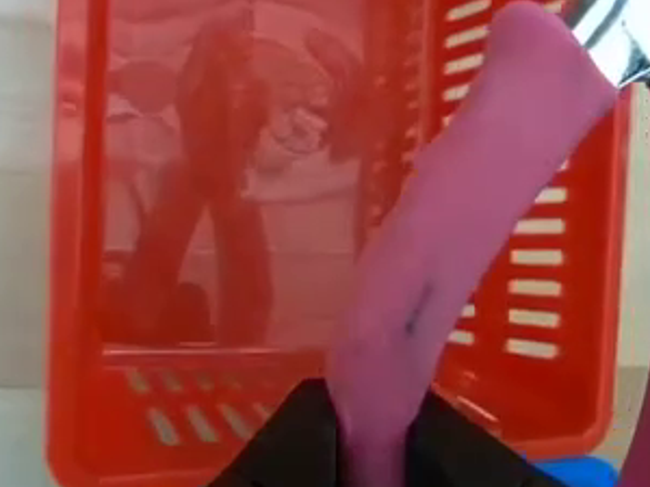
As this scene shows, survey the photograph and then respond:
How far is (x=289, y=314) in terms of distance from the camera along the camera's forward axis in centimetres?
17.9

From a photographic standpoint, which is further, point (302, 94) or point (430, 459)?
point (302, 94)

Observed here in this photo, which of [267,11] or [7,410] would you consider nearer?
[7,410]

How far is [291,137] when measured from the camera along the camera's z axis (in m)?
0.18

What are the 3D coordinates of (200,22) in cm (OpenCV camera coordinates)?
(-3.0, -5.2, 16.9)

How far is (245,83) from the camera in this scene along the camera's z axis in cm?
17.4

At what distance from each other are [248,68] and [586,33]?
3.94 inches

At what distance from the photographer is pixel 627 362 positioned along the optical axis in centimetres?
23.7

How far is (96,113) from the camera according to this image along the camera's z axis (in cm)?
15.4

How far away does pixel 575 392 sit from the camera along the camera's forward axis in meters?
0.15

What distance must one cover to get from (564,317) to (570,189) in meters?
0.03

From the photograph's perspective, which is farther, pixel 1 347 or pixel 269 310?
pixel 269 310

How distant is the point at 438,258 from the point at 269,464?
0.03 m

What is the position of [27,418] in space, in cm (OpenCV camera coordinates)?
(-6.7, 4.0, 15.2)

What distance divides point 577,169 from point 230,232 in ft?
0.27

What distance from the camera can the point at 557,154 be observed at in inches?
3.55

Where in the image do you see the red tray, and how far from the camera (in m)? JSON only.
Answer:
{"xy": [219, 217], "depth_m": 0.171}

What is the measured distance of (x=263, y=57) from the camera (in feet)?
0.58
